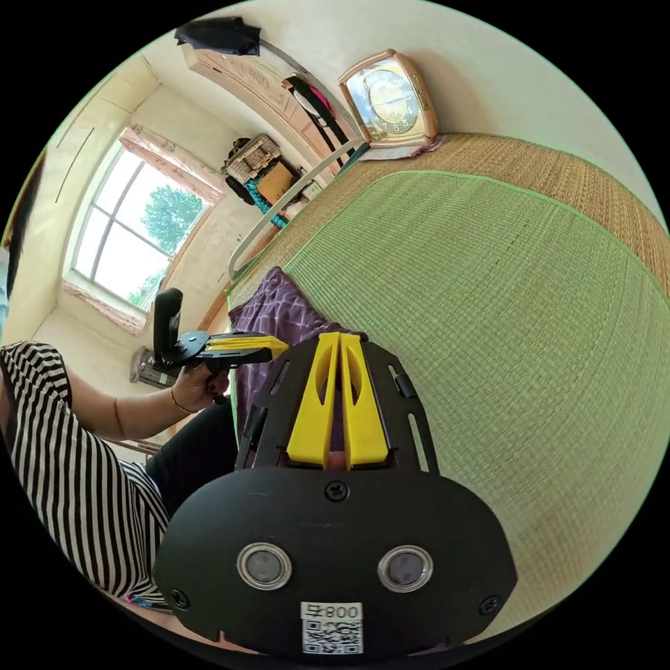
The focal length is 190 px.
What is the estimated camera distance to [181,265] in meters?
1.768

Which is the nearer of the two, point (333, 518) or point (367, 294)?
point (333, 518)

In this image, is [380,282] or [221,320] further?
[221,320]

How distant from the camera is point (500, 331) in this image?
0.138 m

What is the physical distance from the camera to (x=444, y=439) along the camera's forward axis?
0.138m

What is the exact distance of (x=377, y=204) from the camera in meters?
0.320

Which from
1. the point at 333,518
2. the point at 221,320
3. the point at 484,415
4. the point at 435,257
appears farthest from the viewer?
the point at 221,320

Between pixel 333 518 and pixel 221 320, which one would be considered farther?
pixel 221 320

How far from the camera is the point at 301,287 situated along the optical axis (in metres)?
0.354

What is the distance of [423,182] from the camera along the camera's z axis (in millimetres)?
267

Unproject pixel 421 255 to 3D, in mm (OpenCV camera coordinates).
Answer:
(107, -112, 219)

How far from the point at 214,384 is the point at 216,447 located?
5.85 inches

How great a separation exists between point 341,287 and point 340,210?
0.251 metres

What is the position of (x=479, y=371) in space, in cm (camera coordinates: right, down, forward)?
(12.3, 2.4, 14.1)

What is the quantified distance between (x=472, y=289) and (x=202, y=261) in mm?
2587

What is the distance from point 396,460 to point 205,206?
2.552 metres

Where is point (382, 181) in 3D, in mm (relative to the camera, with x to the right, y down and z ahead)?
(103, -370, 348)

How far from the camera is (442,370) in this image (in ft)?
0.530

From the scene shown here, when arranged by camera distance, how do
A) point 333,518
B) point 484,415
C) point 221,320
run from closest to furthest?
point 333,518 → point 484,415 → point 221,320

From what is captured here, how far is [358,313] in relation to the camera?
0.812ft

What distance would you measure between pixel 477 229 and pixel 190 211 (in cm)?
255.9

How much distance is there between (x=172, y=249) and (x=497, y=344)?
9.252 feet

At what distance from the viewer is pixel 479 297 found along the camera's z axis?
0.160 meters
